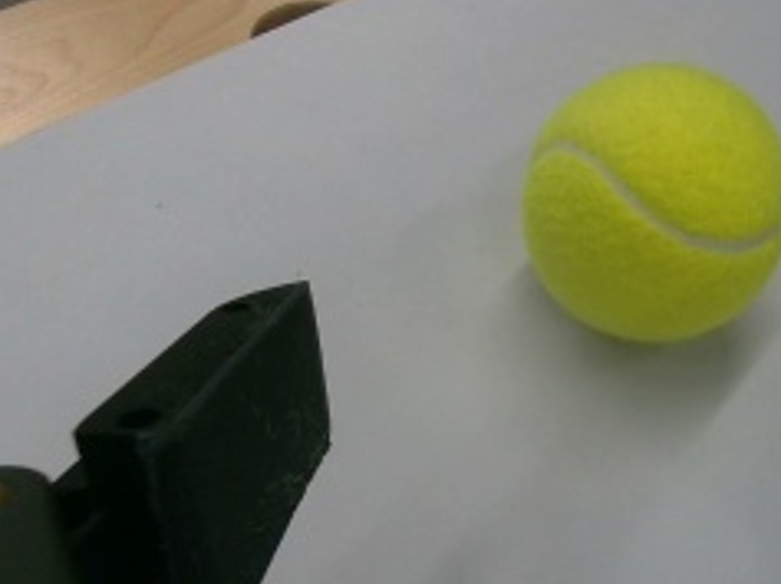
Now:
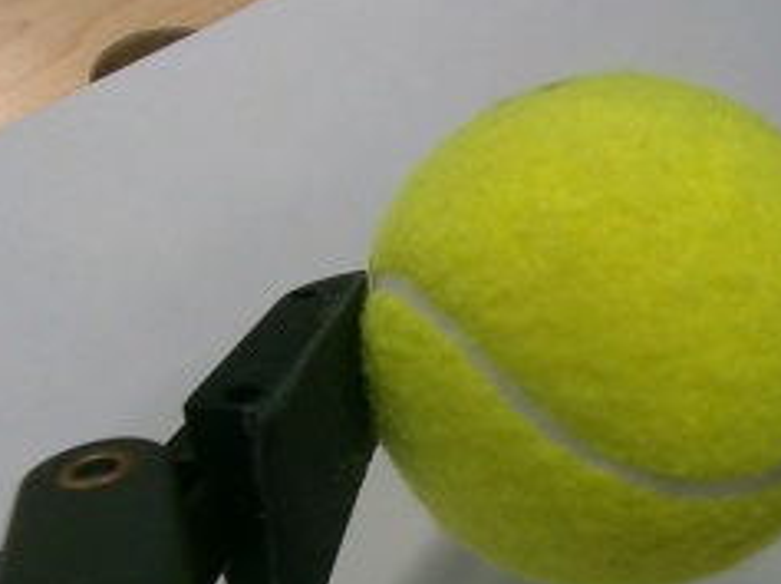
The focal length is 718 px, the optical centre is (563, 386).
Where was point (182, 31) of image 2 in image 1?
[320, 3]
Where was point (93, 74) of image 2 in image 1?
[253, 32]
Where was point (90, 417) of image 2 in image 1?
[283, 276]
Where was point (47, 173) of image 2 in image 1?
[236, 96]
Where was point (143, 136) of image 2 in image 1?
[311, 74]
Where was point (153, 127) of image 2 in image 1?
[318, 67]
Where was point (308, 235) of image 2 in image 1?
[450, 154]
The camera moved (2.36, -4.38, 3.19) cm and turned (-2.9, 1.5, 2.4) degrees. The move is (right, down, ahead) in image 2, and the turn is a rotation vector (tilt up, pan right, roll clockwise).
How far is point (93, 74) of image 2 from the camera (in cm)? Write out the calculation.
In image 1: (253, 32)
Lens distortion: small
Without the rotation = (253, 32) rotated by (2.9, -1.5, -2.4) degrees = (206, -5)
Parallax in x = 206 - 93 = 113 px
Pixels from centre = 206 - 563 = -357 px
Depth = (focal length * move right - pixels from centre * move ahead) / parallax = (718 * 2.36 - (-357) * 3.19) / 113 = (1694.48 - (-1138.83)) / 113 = 2833.31 / 113 = 25.1 cm
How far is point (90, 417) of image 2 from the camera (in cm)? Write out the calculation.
In image 1: (283, 276)
Lens distortion: small
Without the rotation = (283, 276) rotated by (2.9, -1.5, -2.4) degrees = (253, 250)
Parallax in y = 250 - 417 = -167 px
Pixels from centre = 250 - 386 = -136 px
Depth = (focal length * move down - pixels from centre * move ahead) / parallax = (718 * (-4.38) - (-136) * 3.19) / (-167) = (-3144.84 - (-433.84)) / (-167) = -2711 / (-167) = 16.2 cm
